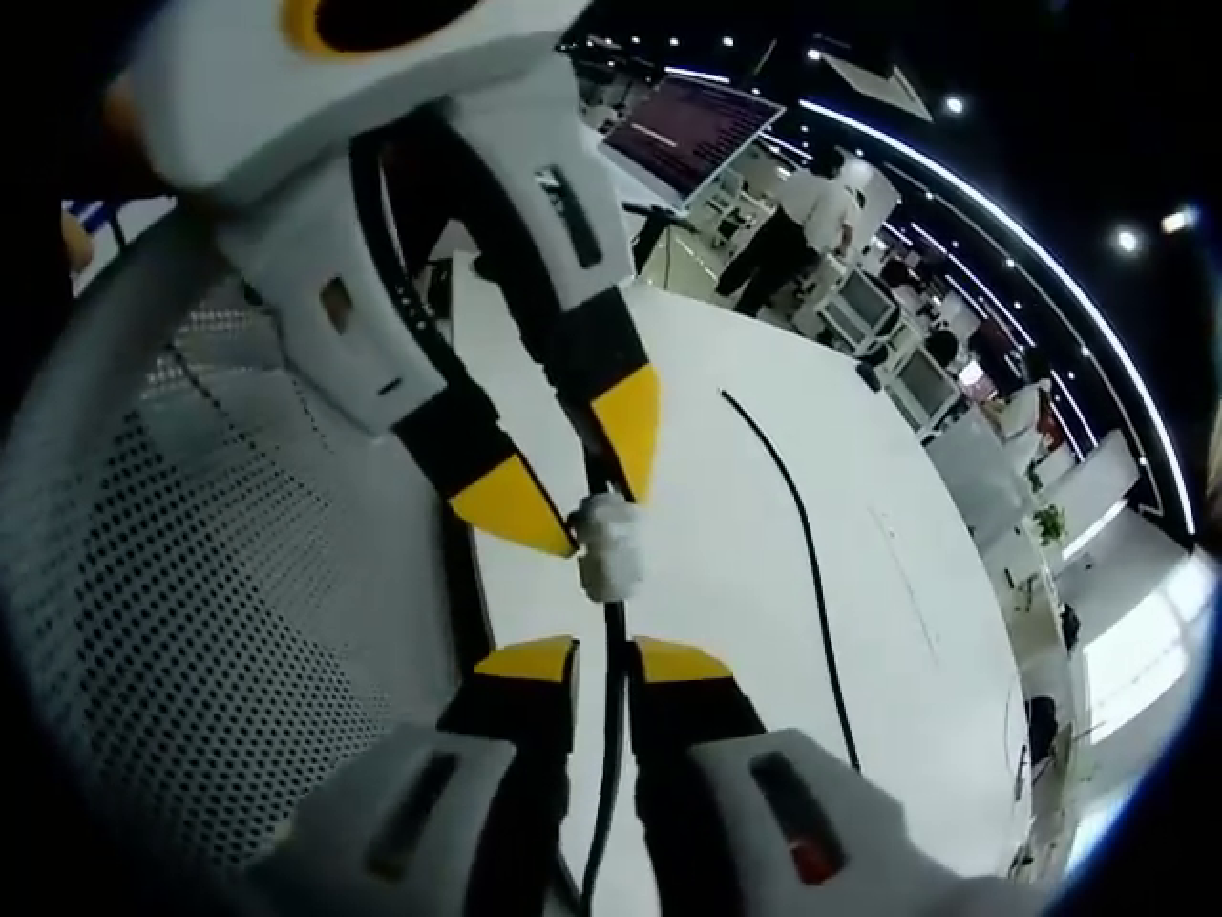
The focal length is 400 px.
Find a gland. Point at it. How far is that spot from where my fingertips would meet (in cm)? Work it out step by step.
Where the fingertips would meet: pixel (623, 648), depth ~ 12.5 cm
Gland: pixel (608, 545), depth ~ 10.8 cm
Ahead = object depth - fingertip depth = 10.8 - 12.5 = -1.7 cm
Right of the fingertips ~ -0.5 cm
Down from the fingertips ~ -4.0 cm
Total distance = sqrt(ahead**2 + right**2 + down**2) = sqrt((-1.7)**2 + (-0.5)**2 + (-4.0)**2) = 4.4 cm
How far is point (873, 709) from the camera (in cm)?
30.0
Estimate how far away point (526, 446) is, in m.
0.324
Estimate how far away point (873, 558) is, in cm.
45.2
